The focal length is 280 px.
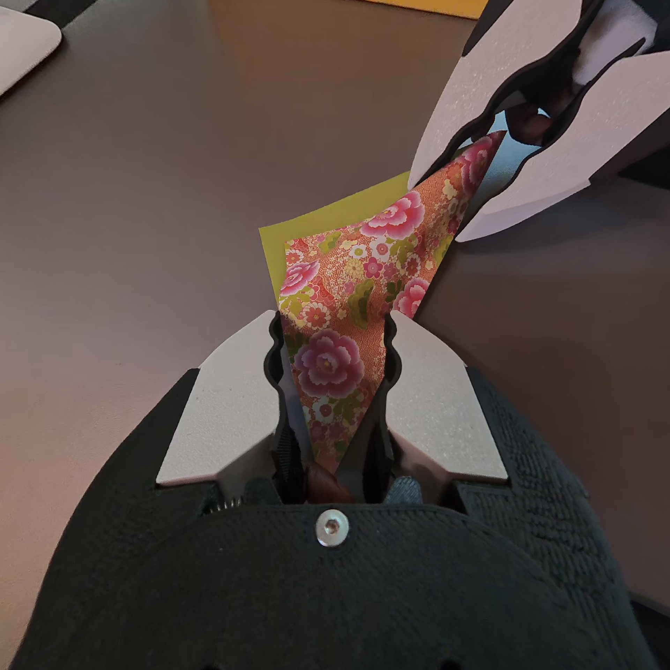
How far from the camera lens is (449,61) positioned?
0.225 metres

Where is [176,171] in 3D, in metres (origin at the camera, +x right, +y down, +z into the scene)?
(-0.107, -0.110, 0.190)

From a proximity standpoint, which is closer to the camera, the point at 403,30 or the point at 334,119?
the point at 334,119

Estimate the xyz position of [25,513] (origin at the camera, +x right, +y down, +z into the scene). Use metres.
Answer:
(-0.140, 0.081, 0.127)

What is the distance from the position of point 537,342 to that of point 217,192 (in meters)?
0.213

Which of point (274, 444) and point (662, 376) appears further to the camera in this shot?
point (662, 376)

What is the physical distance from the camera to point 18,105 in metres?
0.210

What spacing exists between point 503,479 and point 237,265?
161mm

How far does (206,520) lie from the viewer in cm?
5.0

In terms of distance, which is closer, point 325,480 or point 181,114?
point 325,480

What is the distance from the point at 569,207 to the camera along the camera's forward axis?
0.180m

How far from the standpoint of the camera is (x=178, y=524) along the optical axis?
5.3 cm

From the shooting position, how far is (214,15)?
0.245 meters

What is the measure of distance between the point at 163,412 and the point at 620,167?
187mm

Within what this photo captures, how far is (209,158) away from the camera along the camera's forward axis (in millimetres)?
194

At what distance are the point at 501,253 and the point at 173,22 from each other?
33.2 centimetres

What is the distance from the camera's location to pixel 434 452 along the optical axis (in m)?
0.066

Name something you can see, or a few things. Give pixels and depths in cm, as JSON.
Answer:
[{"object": "yellow sheet", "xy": [435, 7], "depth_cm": 24.0}, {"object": "brown table", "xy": [145, 181], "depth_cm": 18.8}, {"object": "paper", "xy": [348, 275], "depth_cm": 13.3}]
